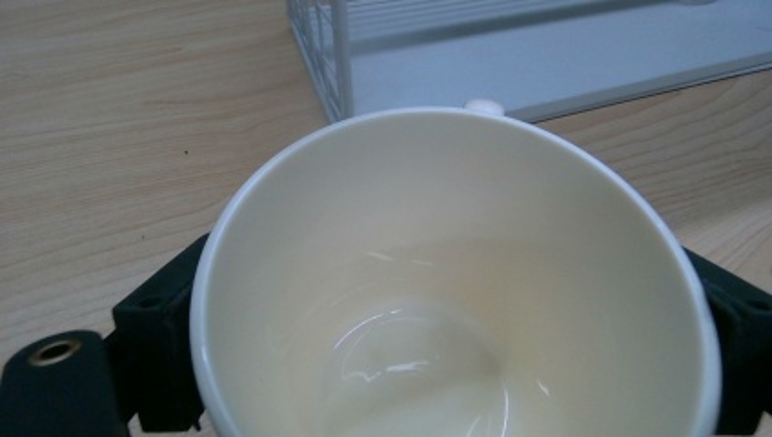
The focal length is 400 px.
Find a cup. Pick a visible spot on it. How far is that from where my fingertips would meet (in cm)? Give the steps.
Where the fingertips would meet: pixel (419, 244), depth: about 11.4 cm
Cup: pixel (456, 301), depth: about 11.9 cm
Ahead = object depth - fingertip depth = 11.9 - 11.4 = 0.5 cm
Right of the fingertips: about 1.1 cm
Down from the fingertips: about 1.7 cm
Straight-line distance = sqrt(ahead^2 + right^2 + down^2) = sqrt(0.5^2 + 1.1^2 + 1.7^2) = 2.1 cm
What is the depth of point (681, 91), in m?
0.252
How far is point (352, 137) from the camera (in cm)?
8.7
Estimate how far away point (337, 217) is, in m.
0.095
